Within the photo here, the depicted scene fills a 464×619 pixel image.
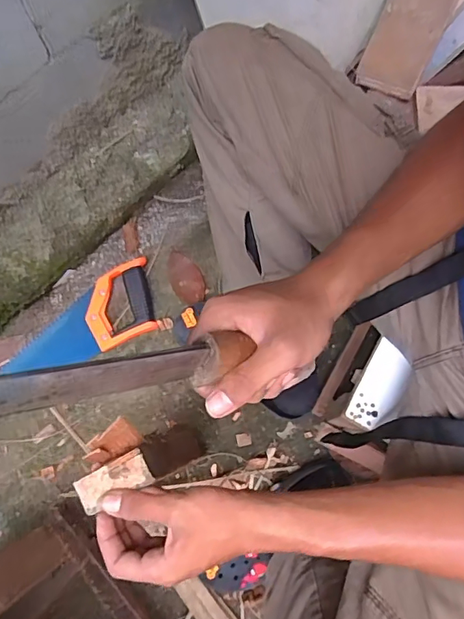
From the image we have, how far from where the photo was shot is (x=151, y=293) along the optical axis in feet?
2.678

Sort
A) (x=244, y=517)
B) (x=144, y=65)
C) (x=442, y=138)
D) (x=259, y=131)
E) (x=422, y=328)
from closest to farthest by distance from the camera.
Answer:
(x=244, y=517)
(x=442, y=138)
(x=422, y=328)
(x=259, y=131)
(x=144, y=65)

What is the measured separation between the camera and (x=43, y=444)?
2.480 ft

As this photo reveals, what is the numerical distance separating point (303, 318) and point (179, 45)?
2.076ft

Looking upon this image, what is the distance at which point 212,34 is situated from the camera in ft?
1.661

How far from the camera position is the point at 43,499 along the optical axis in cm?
74.1

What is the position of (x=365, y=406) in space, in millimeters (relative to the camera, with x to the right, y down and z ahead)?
(160, 116, 559)

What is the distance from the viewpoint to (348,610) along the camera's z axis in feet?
1.254

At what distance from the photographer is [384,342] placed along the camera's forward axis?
56.4 cm

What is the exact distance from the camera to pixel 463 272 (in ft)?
1.373

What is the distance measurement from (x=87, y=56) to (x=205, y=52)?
0.243 metres

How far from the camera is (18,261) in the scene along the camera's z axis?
767 millimetres

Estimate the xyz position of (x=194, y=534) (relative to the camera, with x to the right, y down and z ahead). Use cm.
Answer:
(-2.7, 16.8, 35.3)

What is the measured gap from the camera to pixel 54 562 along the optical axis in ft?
2.028

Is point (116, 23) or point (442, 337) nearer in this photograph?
point (442, 337)

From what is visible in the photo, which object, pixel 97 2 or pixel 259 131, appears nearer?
pixel 259 131

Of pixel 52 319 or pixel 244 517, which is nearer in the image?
pixel 244 517

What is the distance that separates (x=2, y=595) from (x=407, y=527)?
0.403 m

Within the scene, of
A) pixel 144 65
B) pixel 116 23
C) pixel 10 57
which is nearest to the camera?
pixel 10 57

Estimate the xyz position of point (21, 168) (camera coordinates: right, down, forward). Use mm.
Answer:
(-313, -209, 725)

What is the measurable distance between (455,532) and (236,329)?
21.1cm

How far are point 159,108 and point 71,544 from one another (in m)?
0.680

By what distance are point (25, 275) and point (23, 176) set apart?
0.152 m
